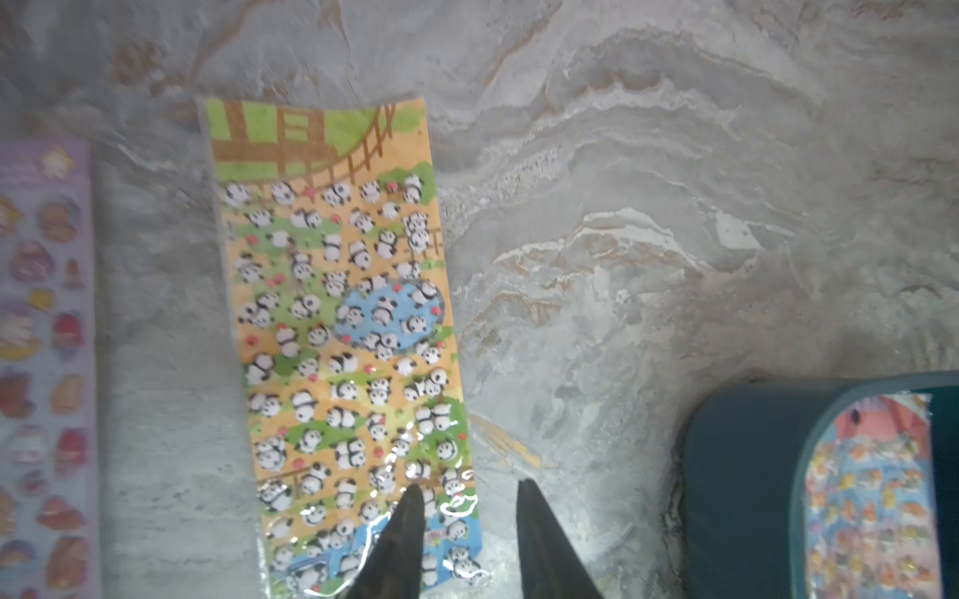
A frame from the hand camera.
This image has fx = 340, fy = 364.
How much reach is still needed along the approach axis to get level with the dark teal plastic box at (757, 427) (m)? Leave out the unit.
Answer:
0.053
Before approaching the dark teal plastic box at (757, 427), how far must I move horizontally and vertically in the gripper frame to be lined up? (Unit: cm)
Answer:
right by 13.3, then down by 2.9
